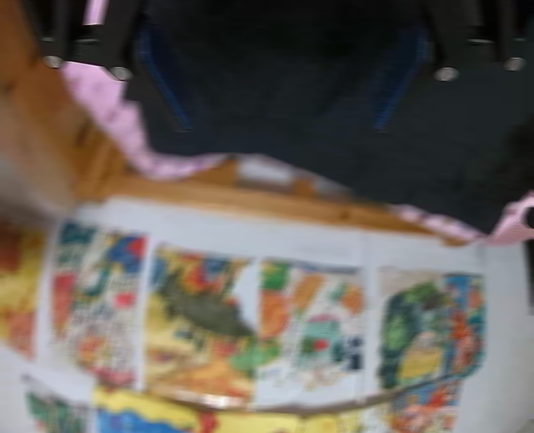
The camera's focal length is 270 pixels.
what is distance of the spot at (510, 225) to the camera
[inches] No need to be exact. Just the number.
13
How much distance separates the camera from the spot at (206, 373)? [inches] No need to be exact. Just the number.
21
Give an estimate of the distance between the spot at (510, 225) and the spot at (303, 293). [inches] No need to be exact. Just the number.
19
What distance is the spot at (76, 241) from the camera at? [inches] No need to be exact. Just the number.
22
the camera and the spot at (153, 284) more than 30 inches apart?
No
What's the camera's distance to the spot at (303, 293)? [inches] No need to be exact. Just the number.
24
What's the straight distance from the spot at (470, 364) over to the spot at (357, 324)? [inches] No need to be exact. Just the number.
21
